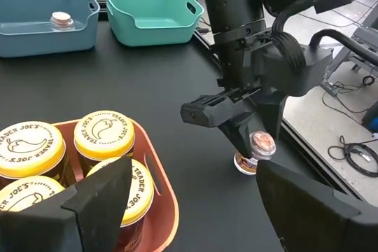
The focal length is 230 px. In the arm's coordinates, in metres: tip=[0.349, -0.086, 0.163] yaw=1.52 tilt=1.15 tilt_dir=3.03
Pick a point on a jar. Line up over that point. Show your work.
Jar: at (259, 148)
Where the gripper would land: (173, 232)
Offset right in the image ≈ 0.114 m
Offset up in the image ≈ 0.121 m
Image right, in the arm's axes = (cos(yaw), sin(yaw)) = (cos(1.52), sin(1.52)) = (0.051, 0.999)
Image up, in the arm's axes = (-sin(yaw), cos(yaw)) = (-0.999, 0.051)
Move = offset right · image right + offset up · image up = 0.114 · (0.051, 0.999) + 0.121 · (-0.999, 0.051) = (-0.115, 0.120) m
Target = tip + move = (0.349, -0.086) + (-0.115, 0.120) = (0.234, 0.034) m
Distance to move = √((-0.115)² + 0.120²) = 0.166 m
Lined up to begin with (within 0.02 m)? 0.166 ≥ 0.02, so no
